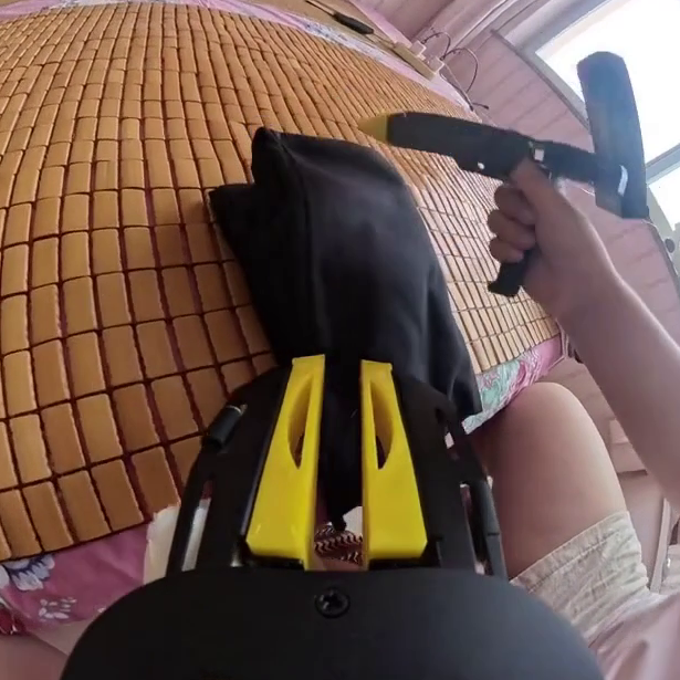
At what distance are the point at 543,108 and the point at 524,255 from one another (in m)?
1.564

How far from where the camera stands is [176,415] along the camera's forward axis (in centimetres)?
15.9

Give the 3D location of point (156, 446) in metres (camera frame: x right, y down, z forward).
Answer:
(-0.101, 0.057, 0.147)

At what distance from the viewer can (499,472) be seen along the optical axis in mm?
324

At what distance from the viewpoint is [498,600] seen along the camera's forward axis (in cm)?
4.0

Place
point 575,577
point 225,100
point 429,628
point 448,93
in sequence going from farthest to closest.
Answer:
point 448,93, point 225,100, point 575,577, point 429,628

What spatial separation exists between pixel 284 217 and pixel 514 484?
0.345 metres

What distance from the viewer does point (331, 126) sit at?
36.0 centimetres

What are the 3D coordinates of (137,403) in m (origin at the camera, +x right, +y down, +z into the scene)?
(-0.113, 0.033, 0.150)

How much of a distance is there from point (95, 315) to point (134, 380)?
0.156 ft

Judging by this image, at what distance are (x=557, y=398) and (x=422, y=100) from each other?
0.748 meters

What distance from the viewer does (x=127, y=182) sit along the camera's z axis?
0.626 ft

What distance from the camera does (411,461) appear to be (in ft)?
0.253

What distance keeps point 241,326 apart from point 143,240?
94mm

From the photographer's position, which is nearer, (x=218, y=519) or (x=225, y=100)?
(x=218, y=519)

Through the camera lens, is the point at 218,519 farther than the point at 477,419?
No

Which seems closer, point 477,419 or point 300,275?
point 300,275

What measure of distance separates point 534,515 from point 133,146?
1.671ft

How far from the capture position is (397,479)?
7.2 cm

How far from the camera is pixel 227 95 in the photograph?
0.287 m

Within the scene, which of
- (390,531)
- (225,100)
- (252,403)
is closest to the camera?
(390,531)

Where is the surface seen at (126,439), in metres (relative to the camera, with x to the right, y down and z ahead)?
(-0.116, 0.052, 0.139)

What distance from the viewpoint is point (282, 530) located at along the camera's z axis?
6.0cm
